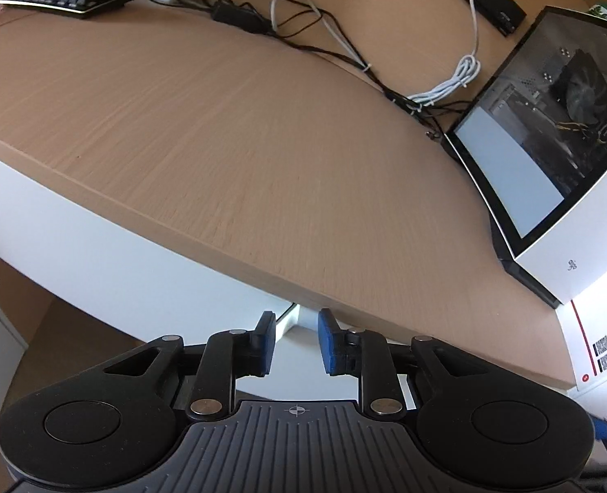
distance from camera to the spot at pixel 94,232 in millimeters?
151 millimetres

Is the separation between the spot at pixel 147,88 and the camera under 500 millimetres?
Yep

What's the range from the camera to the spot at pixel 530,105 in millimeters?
338 millimetres

